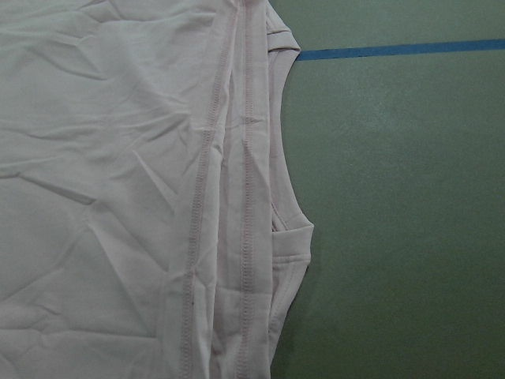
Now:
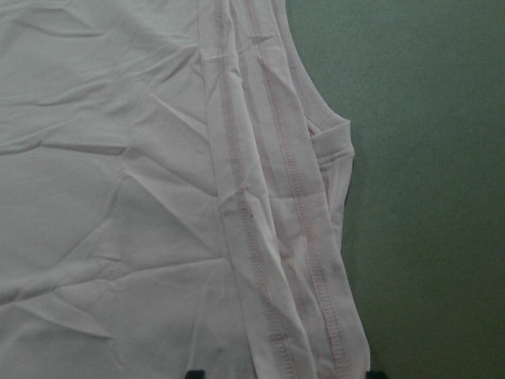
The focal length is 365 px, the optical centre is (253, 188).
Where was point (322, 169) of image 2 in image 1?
[275, 268]
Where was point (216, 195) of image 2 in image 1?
[167, 270]
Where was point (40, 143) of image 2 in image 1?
[19, 174]
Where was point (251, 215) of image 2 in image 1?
[194, 300]
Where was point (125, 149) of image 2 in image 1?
[94, 201]
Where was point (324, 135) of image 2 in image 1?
[286, 234]
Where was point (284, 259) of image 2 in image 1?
[215, 355]
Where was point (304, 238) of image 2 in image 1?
[239, 337]
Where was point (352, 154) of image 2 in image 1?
[307, 261]
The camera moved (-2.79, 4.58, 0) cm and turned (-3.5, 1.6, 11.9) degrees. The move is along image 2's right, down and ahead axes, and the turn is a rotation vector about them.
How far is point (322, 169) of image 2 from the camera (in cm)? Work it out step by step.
Match in image 1: (275, 268)
Lens distortion: small
Corrected for the turn = (275, 268) rotated by (3.5, -1.6, -11.9) degrees = (278, 240)
Shift in y = 240 − 169 = 71 px
Pixels from centre = 240 − 188 = 52 px
Depth = (focal length × move down − pixels from centre × move ahead) ÷ shift = (365 × 4.58 − 52 × 0) ÷ 71 = (1671.7 − 0) ÷ 71 = 1671.7 ÷ 71 = 23.5 cm
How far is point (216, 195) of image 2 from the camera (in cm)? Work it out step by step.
Match in image 1: (167, 270)
Lens distortion: small
Corrected for the turn = (167, 270) rotated by (3.5, -1.6, -11.9) degrees = (174, 264)
Shift in y = 264 − 195 = 69 px
Pixels from centre = 264 − 188 = 76 px
Depth = (focal length × move down − pixels from centre × move ahead) ÷ shift = (365 × 4.58 − 76 × 0) ÷ 69 = (1671.7 − 0) ÷ 69 = 1671.7 ÷ 69 = 24.2 cm
